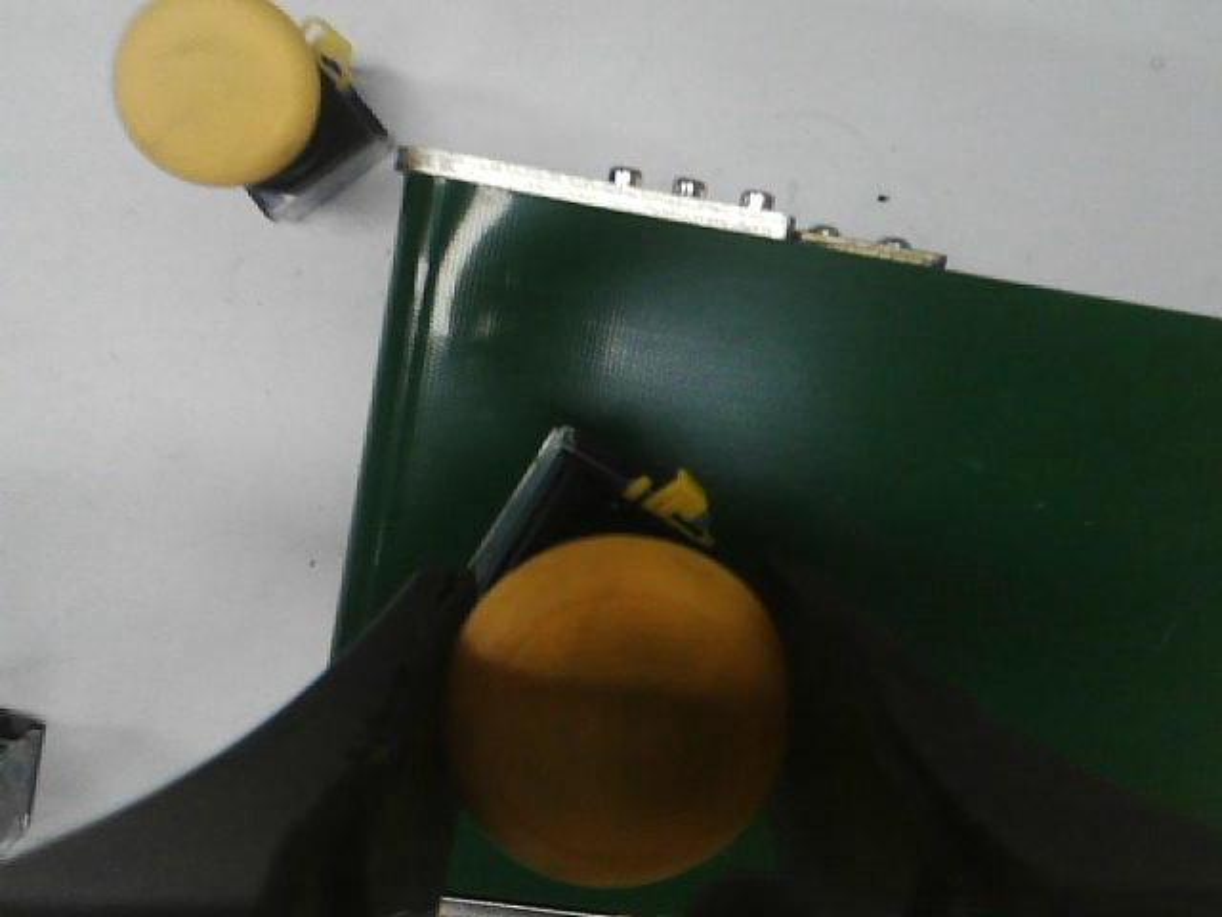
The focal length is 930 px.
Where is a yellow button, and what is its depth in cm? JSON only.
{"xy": [218, 90], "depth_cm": 18.1}
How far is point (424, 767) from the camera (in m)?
0.099
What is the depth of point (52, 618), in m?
0.262
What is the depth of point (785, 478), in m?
0.197
